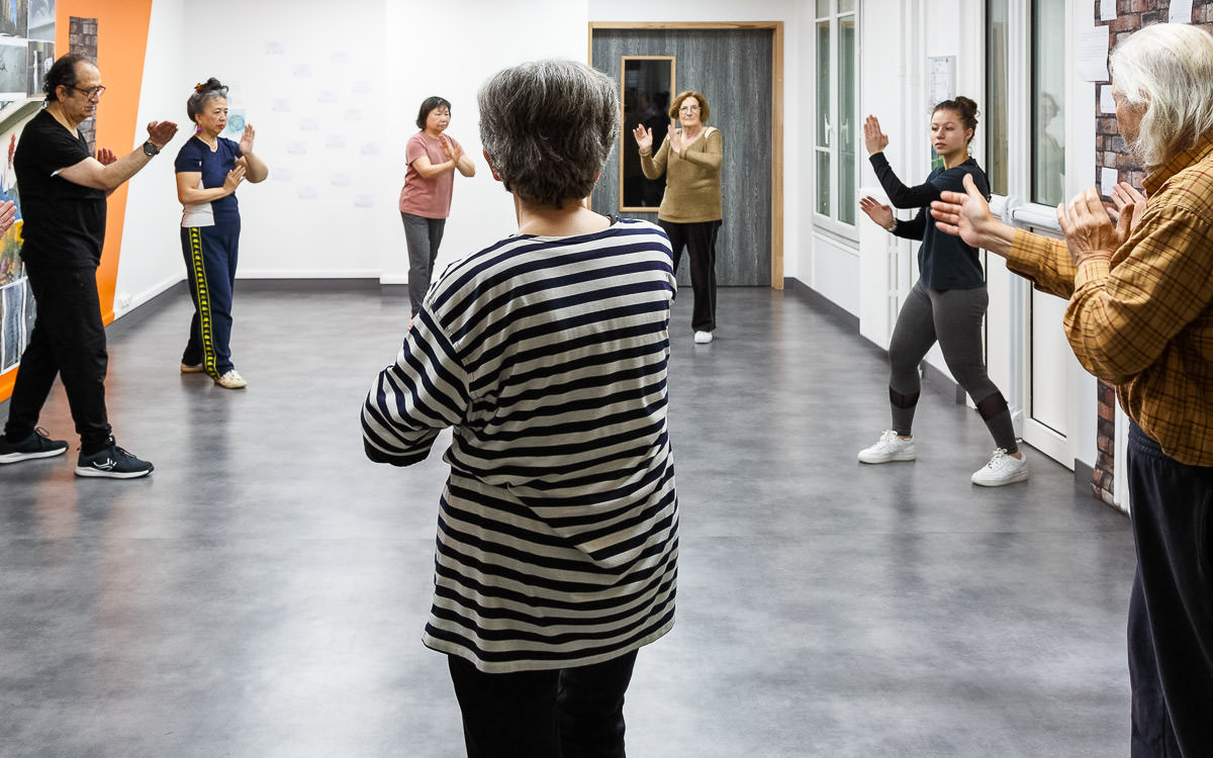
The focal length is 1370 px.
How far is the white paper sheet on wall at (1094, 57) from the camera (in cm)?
473.8
